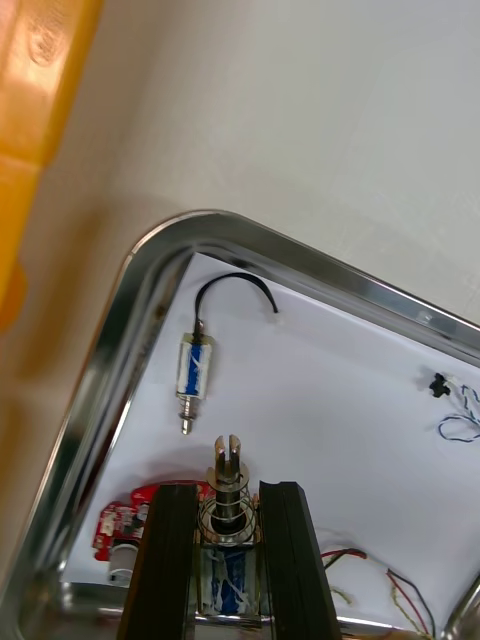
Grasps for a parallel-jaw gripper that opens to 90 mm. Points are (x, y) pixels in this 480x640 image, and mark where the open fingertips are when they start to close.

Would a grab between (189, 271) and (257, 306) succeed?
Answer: No

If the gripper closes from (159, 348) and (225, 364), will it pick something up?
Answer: Yes

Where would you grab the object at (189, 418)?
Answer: [[153, 368], [225, 375]]

